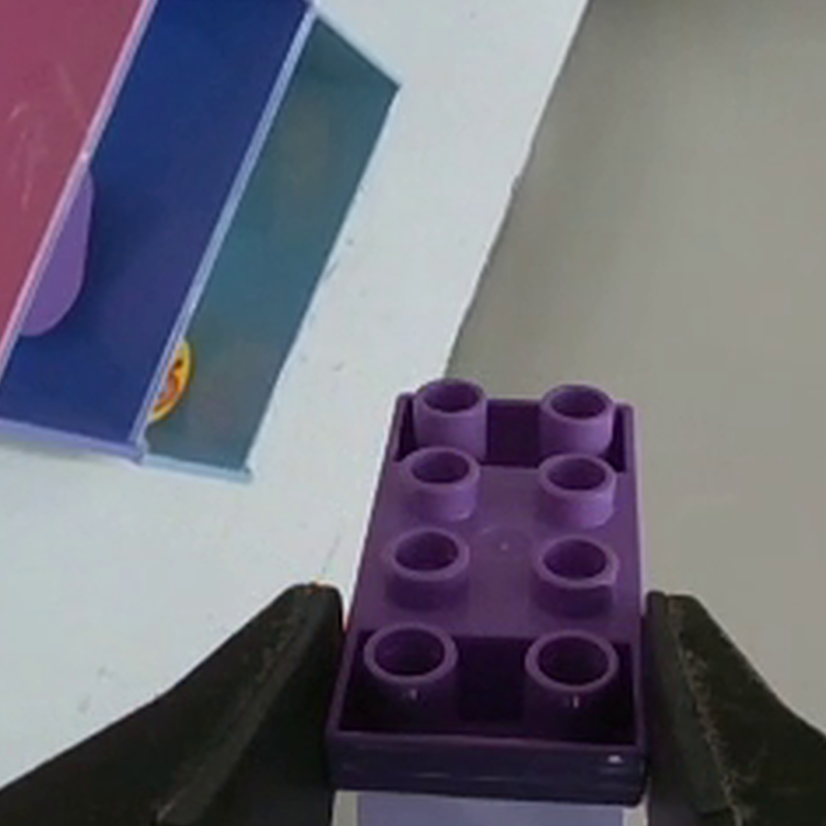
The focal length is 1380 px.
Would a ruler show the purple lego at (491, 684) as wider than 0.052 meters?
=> no
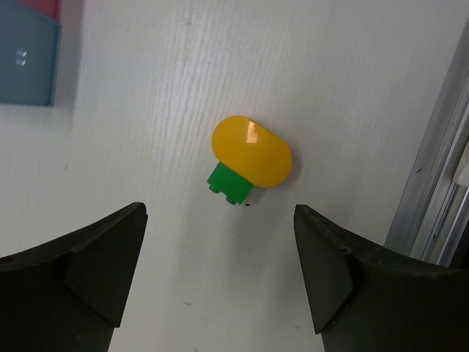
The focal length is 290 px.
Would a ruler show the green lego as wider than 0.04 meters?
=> no
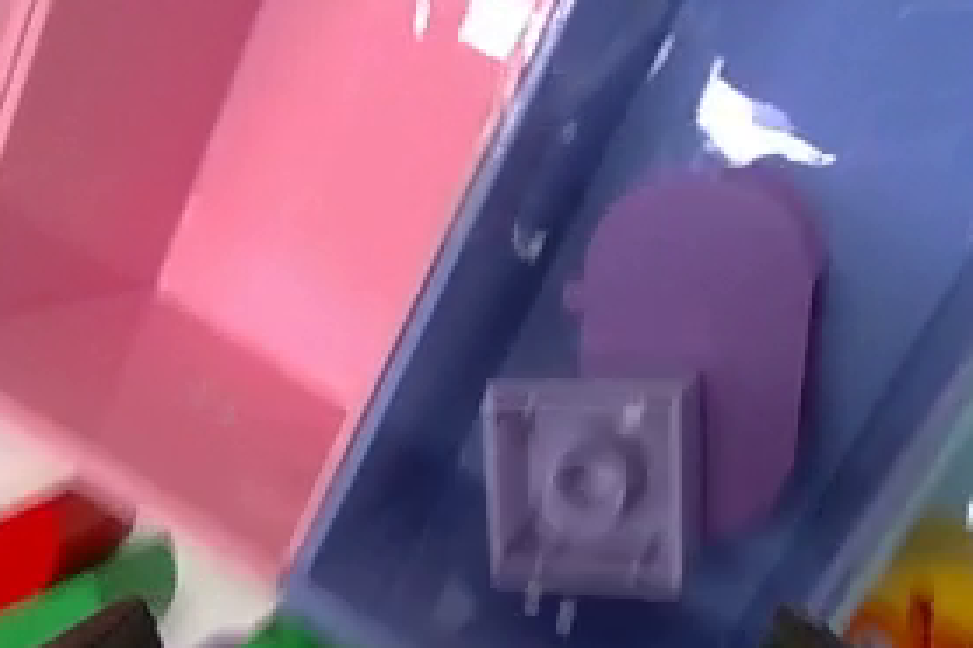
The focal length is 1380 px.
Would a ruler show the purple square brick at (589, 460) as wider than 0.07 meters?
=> no
